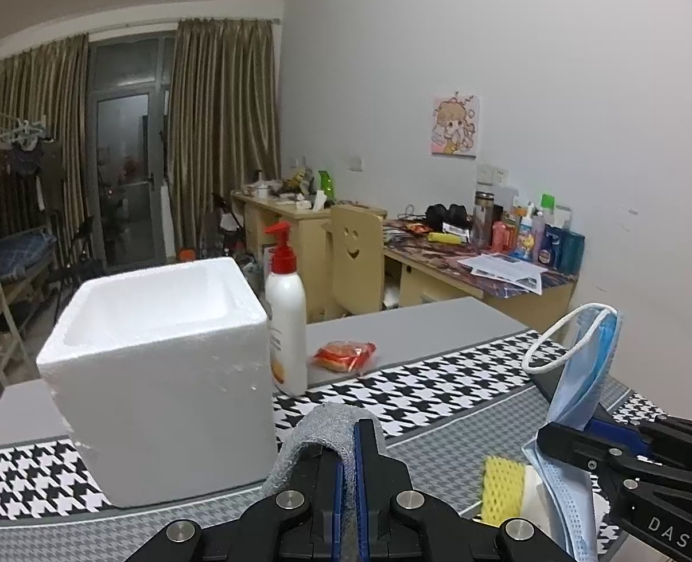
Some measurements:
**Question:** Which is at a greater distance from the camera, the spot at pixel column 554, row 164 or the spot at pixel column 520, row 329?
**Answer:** spot at pixel column 554, row 164

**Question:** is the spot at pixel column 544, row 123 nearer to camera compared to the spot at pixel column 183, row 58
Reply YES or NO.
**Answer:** YES

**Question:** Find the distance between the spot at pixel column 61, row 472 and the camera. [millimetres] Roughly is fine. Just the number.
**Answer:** 238

